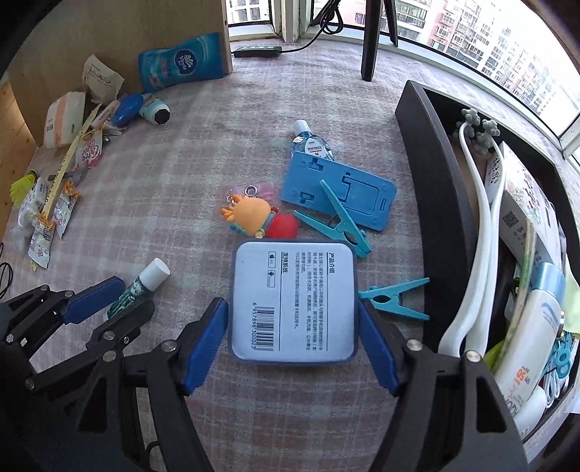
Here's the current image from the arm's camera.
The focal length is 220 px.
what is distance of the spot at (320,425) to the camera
approximately 109 millimetres

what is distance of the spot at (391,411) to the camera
approximately 110 millimetres

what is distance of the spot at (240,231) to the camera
approximately 134 millimetres

